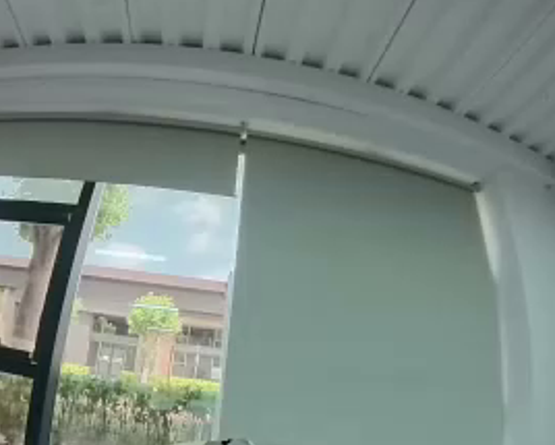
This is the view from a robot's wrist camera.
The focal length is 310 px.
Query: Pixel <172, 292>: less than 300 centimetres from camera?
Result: Yep
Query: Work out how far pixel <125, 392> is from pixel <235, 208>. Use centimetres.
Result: 111.9 centimetres
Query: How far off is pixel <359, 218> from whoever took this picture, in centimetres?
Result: 179.7 centimetres
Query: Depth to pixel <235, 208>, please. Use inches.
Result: 67.5 inches
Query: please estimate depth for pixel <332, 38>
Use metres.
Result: 1.716 metres
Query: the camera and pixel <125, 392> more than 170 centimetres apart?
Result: Nope
